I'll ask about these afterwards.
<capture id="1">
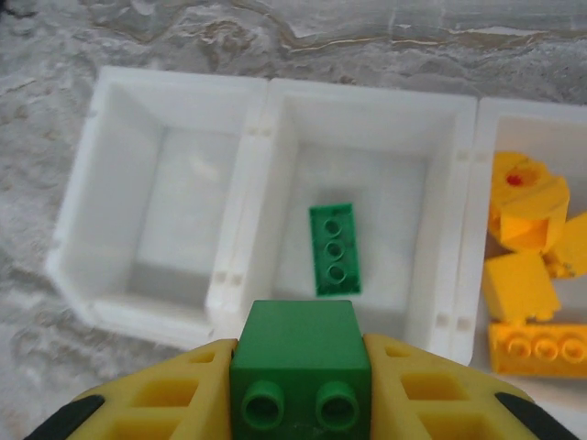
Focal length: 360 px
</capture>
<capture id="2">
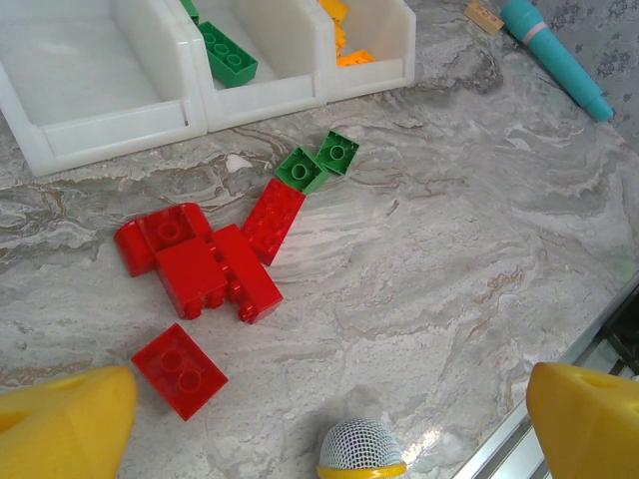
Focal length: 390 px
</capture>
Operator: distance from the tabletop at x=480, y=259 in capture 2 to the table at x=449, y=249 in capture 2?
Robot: ~4 cm
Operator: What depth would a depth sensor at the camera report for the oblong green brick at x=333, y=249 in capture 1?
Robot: Approximately 25 cm.
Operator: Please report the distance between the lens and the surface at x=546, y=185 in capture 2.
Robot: It's roughly 47 cm from the lens.
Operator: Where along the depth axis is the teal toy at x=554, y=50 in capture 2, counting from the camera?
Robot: Somewhere near 59 cm.
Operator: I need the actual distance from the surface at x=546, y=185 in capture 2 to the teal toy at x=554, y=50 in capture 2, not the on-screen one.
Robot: Around 26 cm.
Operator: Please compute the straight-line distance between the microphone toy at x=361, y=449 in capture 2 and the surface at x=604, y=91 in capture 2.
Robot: Looks like 72 cm.
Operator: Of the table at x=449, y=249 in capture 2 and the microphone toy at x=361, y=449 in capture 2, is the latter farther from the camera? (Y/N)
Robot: N
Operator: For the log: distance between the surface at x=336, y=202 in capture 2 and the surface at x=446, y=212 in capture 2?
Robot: I'd say 12 cm.
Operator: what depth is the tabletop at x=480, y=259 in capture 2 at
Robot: It's 38 cm away.
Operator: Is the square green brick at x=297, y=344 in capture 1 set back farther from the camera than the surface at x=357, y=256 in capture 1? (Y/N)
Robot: N
